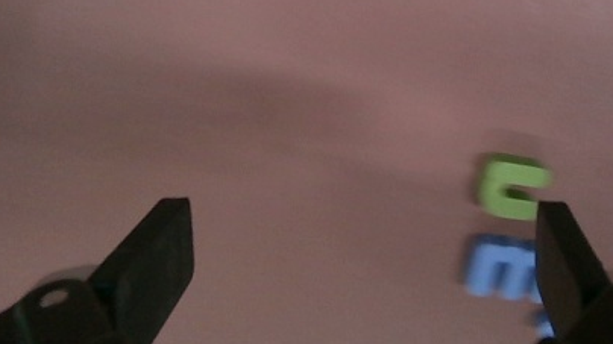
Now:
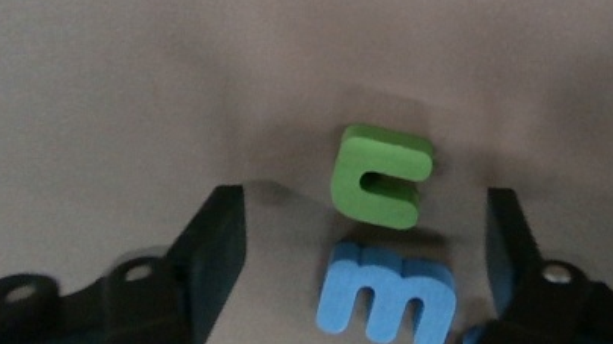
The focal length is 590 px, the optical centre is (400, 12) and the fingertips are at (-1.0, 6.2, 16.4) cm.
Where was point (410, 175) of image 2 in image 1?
[535, 184]
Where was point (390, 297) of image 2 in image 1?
[517, 267]
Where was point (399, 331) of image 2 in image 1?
[521, 290]
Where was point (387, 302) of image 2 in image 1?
[515, 271]
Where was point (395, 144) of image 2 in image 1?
[524, 165]
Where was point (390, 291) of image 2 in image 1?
[517, 263]
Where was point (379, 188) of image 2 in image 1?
[514, 194]
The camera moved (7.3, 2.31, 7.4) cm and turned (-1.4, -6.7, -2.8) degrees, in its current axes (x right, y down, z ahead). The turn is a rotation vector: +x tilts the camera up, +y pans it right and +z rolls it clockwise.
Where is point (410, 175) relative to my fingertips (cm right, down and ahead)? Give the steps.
Match in image 1: (535, 184)
Lens distortion: small
With the camera's turn undone = (535, 184) rotated by (1.4, 6.7, 2.8) degrees = (600, 182)
Parallax in x = 600 − 410 = 190 px
Pixels from centre = 600 − 400 = 200 px
Depth = (focal length × move right − pixels from centre × move ahead) ÷ parallax = (590 × 7.3 − 200 × 7.4) ÷ 190 = (4307 − 1480) ÷ 190 = 2827 ÷ 190 = 14.9 cm
Right of the camera = (x − centre x) × depth ÷ focal length = (410 − 400) × 14.9 ÷ 590 = 0.3 cm
Down from the camera = (y − centre y) × depth ÷ focal length = (175 − 12) × 14.9 ÷ 590 = 4.1 cm
Offset = (right, down, depth) − fingertips = (0.3, 4.1, 14.9) − (-1.0, 6.2, 16.4) = (1.3, -2.1, -1.5) cm
Would closing now pinch that exact spot? no
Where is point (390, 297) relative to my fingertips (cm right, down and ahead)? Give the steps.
Match in image 1: (517, 267)
Lens distortion: small
With the camera's turn undone = (517, 267) rotated by (1.4, 6.7, 2.8) degrees = (576, 264)
Parallax in x = 576 − 390 = 186 px
Pixels from centre = 576 − 400 = 176 px
Depth = (focal length × move right − pixels from centre × move ahead) ÷ parallax = (590 × 7.3 − 176 × 7.4) ÷ 186 = (4307 − 1302.4) ÷ 186 = 3004.6 ÷ 186 = 16.2 cm
Right of the camera = (x − centre x) × depth ÷ focal length = (390 − 400) × 16.2 ÷ 590 = -0.3 cm
Down from the camera = (y − centre y) × depth ÷ focal length = (297 − 12) × 16.2 ÷ 590 = 7.8 cm
Offset = (right, down, depth) − fingertips = (-0.3, 7.8, 16.2) − (-1.0, 6.2, 16.4) = (0.7, 1.6, -0.2) cm
Would closing now pinch that exact spot? maybe
